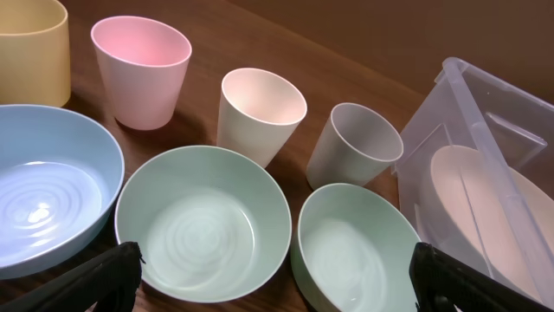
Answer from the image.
Operator: Is the yellow cup at 35,81 or the bowl at 202,212 located farther from the gripper's fingertips?
[A] the bowl [B] the yellow cup
Robot: [B]
Operator: Looking at the picture, would you say the container at 473,169 is left or right of the yellow cup at 35,81?
[A] right [B] left
Robot: [A]
